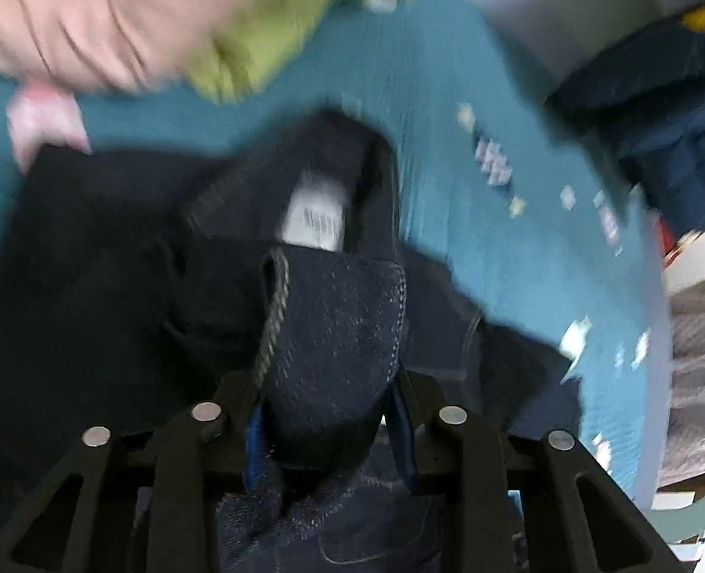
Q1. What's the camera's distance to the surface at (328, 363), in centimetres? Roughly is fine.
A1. 10 cm.

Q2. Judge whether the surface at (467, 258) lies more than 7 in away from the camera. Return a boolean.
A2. True

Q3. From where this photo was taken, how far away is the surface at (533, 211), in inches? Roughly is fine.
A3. 20 in.

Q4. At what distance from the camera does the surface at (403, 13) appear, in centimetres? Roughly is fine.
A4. 44 cm.

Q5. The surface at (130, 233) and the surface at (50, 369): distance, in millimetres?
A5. 114 mm.

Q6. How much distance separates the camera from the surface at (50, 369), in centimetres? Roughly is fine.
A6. 18 cm.

